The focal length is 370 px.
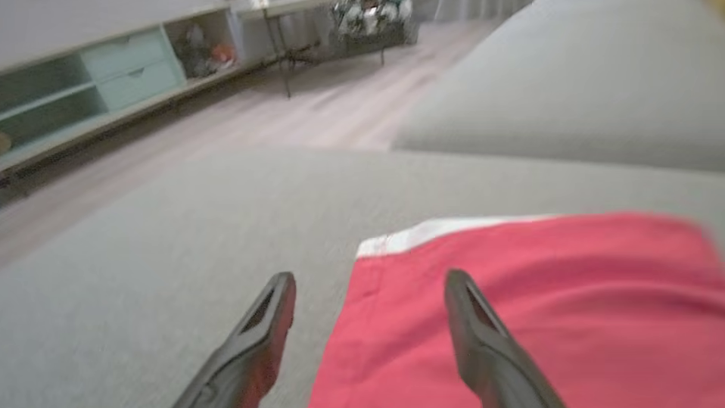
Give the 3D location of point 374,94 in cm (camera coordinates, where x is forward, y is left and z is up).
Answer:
(206.5, -6.2, 57.6)

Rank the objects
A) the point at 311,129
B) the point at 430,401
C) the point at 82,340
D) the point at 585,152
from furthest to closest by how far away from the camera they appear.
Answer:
1. the point at 311,129
2. the point at 585,152
3. the point at 82,340
4. the point at 430,401

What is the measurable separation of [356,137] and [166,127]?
129.0cm

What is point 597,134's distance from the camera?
474 mm

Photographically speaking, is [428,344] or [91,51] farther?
[91,51]

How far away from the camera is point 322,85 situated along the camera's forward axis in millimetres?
2429

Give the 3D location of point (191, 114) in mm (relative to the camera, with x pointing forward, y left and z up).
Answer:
(2361, 1046, 542)

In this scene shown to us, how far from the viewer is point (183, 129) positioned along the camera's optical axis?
6.993 ft

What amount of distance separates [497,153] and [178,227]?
41.6 cm

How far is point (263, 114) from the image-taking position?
6.872 feet

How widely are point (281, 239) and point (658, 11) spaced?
102.9 centimetres

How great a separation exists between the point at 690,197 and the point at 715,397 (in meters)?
0.194

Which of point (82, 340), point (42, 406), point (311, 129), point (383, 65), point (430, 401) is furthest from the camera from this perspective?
point (383, 65)

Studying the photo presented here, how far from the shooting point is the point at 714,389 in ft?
0.392

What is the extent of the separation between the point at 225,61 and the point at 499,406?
9.398 feet

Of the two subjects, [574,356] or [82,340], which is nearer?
[574,356]

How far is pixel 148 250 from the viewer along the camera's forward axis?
1.086ft

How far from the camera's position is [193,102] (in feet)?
8.644

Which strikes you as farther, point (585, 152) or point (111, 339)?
point (585, 152)

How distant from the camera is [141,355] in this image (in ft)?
0.740

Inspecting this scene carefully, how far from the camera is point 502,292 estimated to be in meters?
0.155

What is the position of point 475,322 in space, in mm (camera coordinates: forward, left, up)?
(84, -26, -28)

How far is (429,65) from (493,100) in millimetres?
1940
